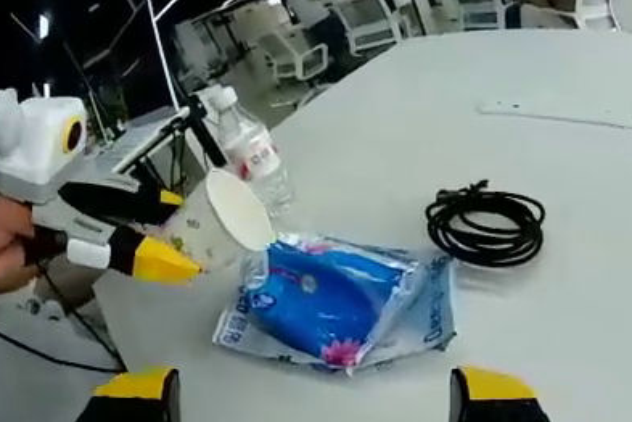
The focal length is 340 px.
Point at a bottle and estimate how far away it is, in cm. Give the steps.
Pixel: (245, 140)
Endpoints: (231, 161), (270, 139)
Span in the image = sqrt((270 - 231)^2 + (161 - 139)^2) = 45 px
Physical span: about 5.4 cm
Depth = focal length * physical span / span in the image = 340 * 5.4 / 45 = 40.8 cm
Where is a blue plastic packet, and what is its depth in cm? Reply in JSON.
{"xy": [327, 295], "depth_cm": 27.0}
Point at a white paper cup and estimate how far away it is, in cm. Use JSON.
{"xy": [222, 223], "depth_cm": 21.7}
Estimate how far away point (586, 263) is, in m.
0.203
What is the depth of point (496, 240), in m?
0.237
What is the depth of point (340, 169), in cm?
47.8
